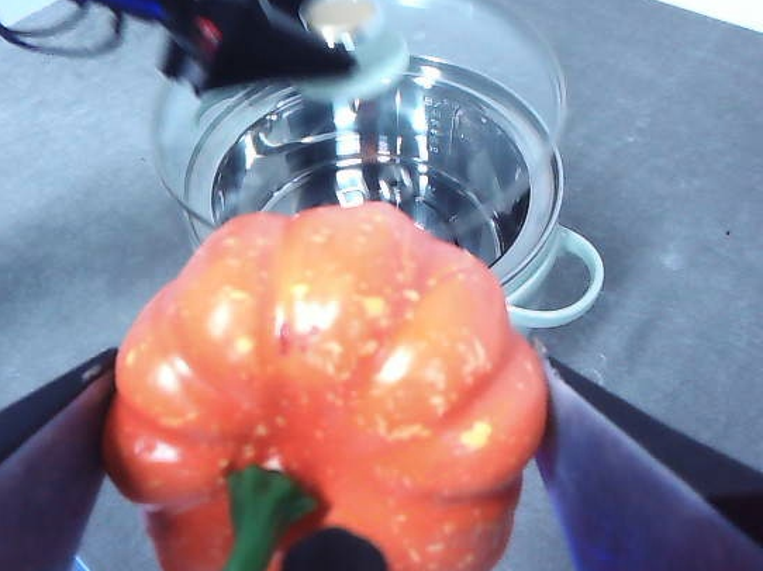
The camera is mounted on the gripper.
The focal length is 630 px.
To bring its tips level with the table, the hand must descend 11.8 inches.
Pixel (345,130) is 3.2 inches above the table.
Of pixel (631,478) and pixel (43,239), pixel (43,239) is lower.
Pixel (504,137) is 4.6 inches above the table.
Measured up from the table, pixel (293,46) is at 8.8 inches.
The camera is 16.6 inches above the table.
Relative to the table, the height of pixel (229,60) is 8.8 inches.
